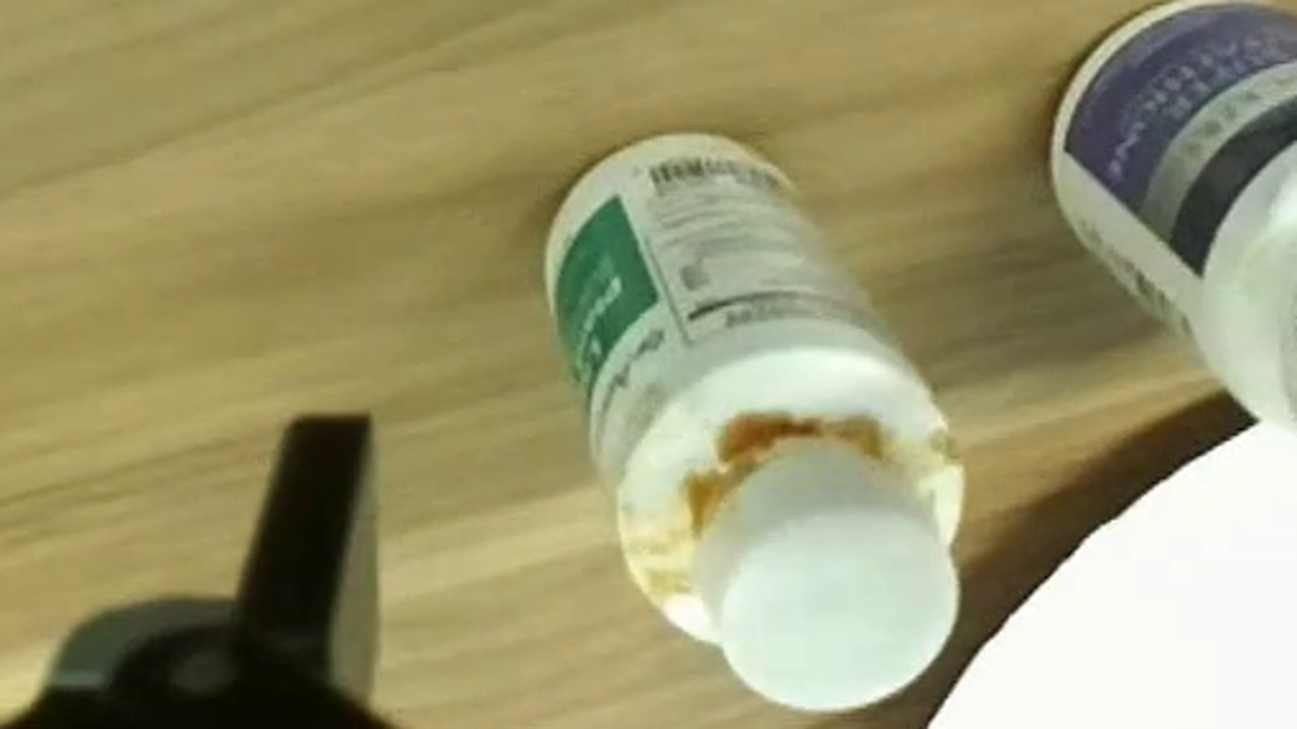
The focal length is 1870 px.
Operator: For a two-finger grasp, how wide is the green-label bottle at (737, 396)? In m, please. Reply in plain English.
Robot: Measured across, the green-label bottle at (737, 396) comes to 0.039 m.
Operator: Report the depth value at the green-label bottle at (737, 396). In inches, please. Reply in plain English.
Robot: Looking through the camera, the green-label bottle at (737, 396) is about 8.4 in away.
